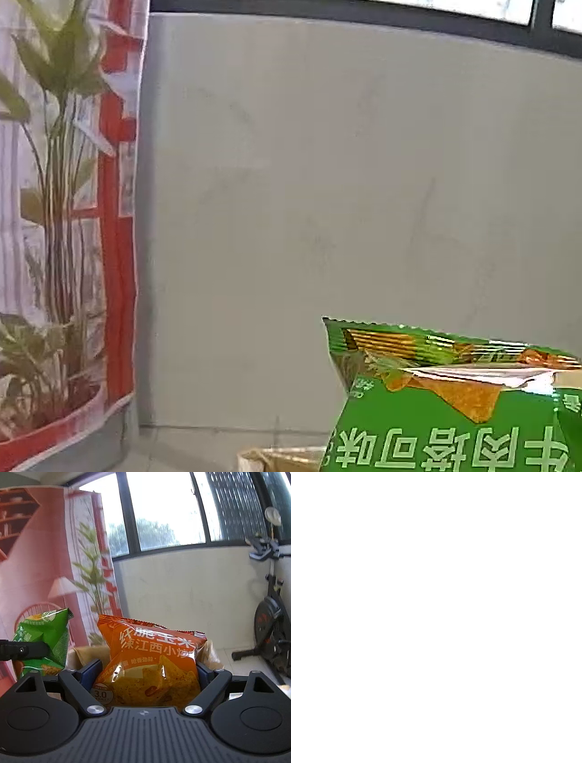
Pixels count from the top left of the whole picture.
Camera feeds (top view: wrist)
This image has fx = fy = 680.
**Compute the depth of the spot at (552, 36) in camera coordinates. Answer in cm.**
I'd estimate 147.0 cm.

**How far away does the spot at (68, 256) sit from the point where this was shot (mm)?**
Estimated at 1146 mm.

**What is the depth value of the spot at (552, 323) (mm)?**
The camera is 1519 mm from the spot at (552, 323).

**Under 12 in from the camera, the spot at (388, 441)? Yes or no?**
Yes

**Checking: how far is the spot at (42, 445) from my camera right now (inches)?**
Roughly 44.0 in.

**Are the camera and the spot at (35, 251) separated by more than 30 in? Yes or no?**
Yes

